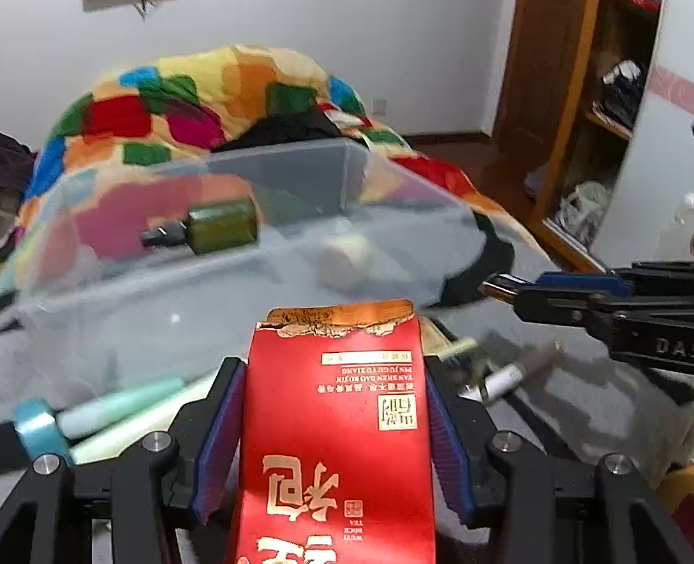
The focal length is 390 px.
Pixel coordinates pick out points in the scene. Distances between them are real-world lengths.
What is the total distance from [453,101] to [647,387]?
237.1cm

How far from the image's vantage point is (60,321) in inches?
5.50

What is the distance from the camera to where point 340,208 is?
37.6cm

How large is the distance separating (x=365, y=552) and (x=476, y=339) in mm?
190

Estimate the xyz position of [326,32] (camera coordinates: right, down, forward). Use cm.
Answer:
(-8.8, -118.7, 160.1)

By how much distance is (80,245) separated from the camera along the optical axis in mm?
263

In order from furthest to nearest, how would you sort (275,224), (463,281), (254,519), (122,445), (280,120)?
(280,120)
(275,224)
(463,281)
(122,445)
(254,519)

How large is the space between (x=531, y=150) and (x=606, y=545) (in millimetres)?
2434

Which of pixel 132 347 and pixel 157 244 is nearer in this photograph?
pixel 132 347

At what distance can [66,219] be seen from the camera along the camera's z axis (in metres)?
0.226

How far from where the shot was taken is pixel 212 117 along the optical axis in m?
0.796

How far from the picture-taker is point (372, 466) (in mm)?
92

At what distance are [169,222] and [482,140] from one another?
2.582 meters

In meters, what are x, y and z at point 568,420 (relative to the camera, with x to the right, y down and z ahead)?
(0.128, 0.081, 0.190)

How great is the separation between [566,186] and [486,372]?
5.007ft

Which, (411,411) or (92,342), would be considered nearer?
(411,411)

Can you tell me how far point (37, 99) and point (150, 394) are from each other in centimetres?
174.7

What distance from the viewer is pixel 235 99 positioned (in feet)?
2.676

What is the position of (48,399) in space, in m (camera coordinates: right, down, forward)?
(-0.171, 0.070, 0.170)

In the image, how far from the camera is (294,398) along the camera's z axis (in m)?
0.106

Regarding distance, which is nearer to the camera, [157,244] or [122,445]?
[122,445]

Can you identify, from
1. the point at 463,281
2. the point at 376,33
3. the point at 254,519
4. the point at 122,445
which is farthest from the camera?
the point at 376,33

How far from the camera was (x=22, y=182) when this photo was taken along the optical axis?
25.10 inches
